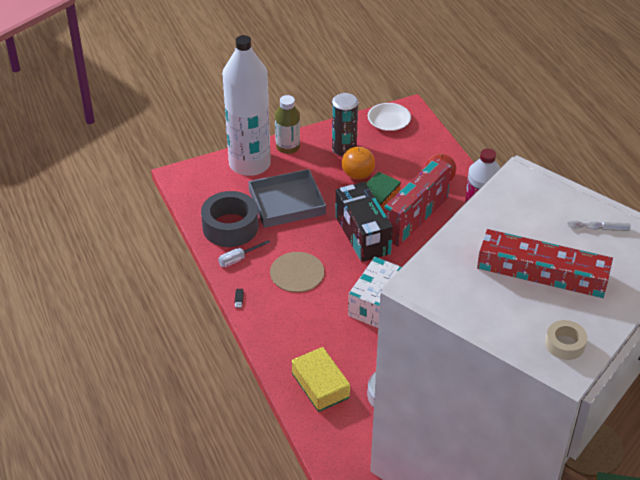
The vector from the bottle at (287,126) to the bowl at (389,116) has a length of 0.26 m.
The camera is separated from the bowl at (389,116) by 2.59 m.
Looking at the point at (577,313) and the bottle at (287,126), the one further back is the bottle at (287,126).
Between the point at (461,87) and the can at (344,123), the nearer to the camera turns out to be the can at (344,123).
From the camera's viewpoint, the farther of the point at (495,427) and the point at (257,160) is the point at (257,160).
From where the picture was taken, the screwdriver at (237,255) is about 2.27 m away.
